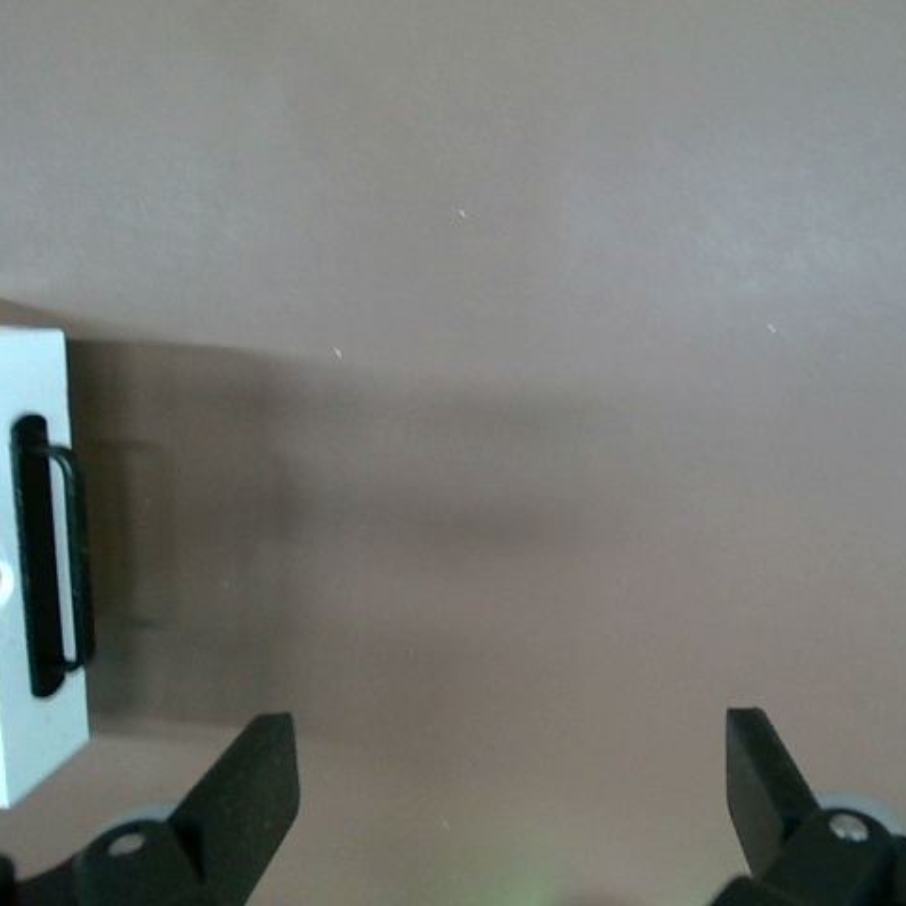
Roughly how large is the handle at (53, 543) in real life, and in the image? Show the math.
Actual span ≈ 19.3 cm
Endpoints: (44, 420), (63, 680)
Span in the image = √((63 − 44)² + (680 − 420)²) = 261 px
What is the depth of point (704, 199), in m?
0.55
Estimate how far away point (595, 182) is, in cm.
55.4
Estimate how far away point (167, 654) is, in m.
0.68
